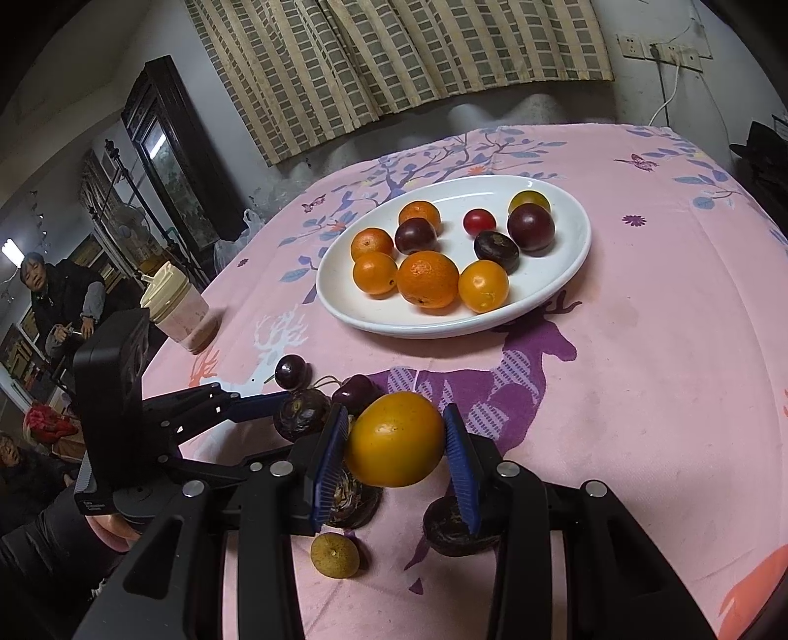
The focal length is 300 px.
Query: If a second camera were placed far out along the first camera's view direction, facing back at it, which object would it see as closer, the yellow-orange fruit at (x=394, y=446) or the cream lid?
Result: the cream lid
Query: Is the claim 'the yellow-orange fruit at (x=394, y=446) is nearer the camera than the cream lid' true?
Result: yes
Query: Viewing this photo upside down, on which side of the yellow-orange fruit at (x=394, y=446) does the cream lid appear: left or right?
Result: right
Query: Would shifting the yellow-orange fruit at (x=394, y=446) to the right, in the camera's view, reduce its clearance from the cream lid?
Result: no
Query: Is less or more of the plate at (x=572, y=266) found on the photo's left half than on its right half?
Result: less
